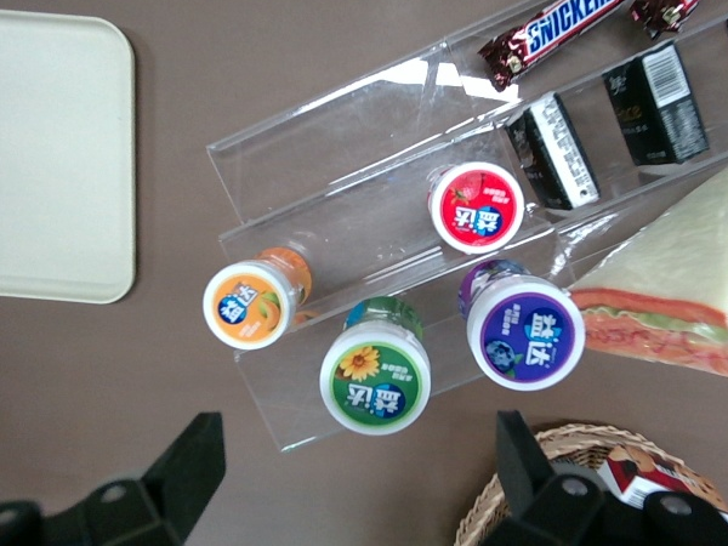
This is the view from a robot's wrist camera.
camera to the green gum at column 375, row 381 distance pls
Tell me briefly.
The camera is 230 millimetres from the green gum at column 375, row 381.
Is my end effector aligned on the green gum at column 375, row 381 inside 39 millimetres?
Yes.
